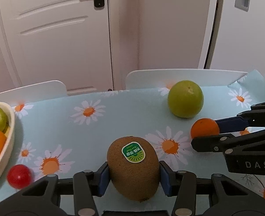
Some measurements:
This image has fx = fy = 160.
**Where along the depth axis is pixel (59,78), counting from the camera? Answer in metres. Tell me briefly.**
Approximately 1.167 m.

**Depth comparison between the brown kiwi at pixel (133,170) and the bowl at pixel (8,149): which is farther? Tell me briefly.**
Probably the bowl.

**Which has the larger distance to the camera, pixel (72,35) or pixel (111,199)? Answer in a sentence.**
I'd go with pixel (72,35).

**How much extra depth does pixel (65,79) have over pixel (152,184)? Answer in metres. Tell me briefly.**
Something like 1.058 m.

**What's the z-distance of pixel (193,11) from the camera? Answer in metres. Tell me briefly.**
Around 0.335 m.

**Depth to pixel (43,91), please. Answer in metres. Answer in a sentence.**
Pixel (43,91) sits about 0.261 m away.

